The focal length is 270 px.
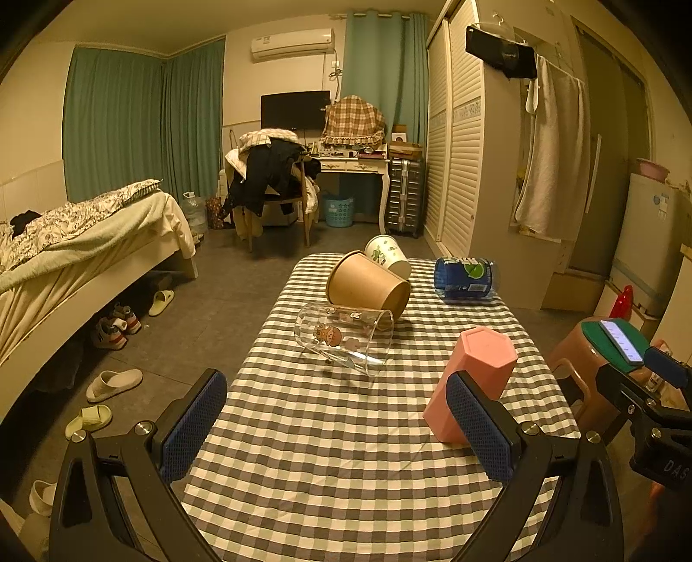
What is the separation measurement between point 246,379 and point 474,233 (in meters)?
1.29

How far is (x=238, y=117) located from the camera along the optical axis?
2.42 metres

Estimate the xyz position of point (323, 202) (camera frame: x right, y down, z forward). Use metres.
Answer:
(-0.129, -0.951, 2.604)

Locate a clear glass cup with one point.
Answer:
(343, 336)

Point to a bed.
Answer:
(77,260)

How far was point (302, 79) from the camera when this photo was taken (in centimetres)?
211.0

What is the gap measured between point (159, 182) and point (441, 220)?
77.20 inches

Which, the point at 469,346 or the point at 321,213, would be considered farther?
the point at 321,213

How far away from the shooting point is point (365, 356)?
313mm

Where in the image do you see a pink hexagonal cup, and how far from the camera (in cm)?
[482, 359], 17.0 cm

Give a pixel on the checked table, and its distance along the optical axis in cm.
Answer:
(337,432), 22.2 cm

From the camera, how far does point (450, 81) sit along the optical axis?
135.6 cm

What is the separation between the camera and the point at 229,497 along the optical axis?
0.15 meters

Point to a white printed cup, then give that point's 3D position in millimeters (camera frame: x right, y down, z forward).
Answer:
(387, 255), at (91, -72, 465)

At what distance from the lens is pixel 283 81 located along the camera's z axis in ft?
7.02

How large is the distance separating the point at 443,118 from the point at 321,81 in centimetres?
136.8

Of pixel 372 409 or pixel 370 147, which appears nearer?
pixel 372 409

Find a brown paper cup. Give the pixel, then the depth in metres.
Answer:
(367,288), 0.335 metres

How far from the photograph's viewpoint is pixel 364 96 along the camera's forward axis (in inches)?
84.27

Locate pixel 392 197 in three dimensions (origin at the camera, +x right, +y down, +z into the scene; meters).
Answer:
(0.505, -0.896, 2.265)

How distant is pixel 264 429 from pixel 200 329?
112.9cm

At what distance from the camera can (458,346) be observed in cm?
19.6

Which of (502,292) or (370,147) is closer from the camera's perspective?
(502,292)
